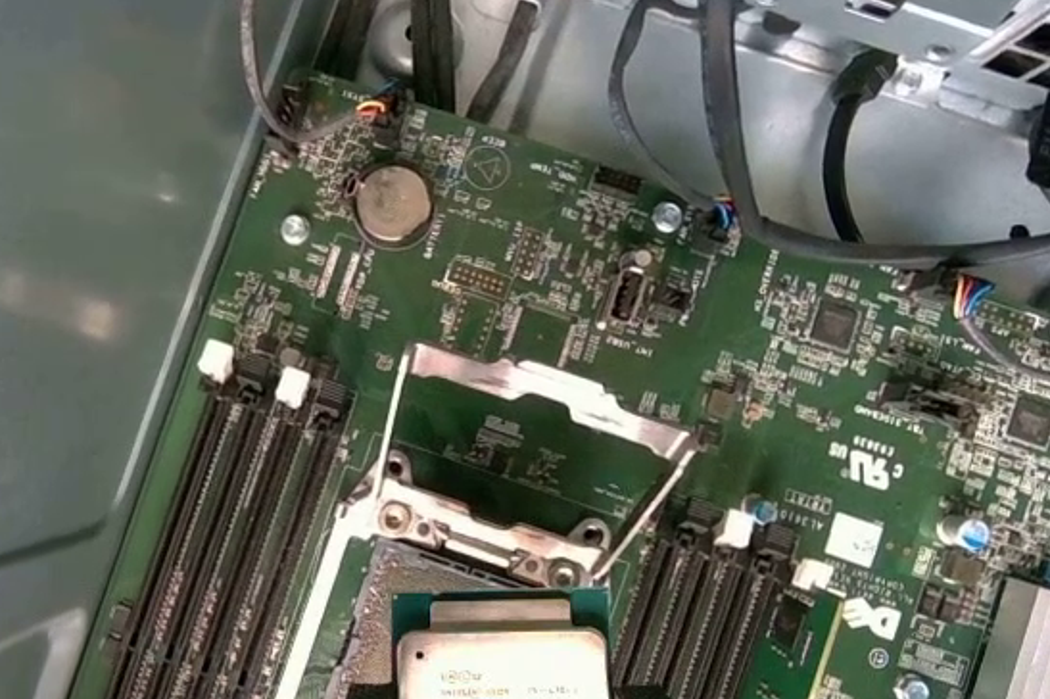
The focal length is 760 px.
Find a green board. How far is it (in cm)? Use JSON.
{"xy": [509, 277], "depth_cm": 20.5}
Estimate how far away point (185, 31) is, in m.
0.153
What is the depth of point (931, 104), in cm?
22.1
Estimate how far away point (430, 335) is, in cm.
20.5
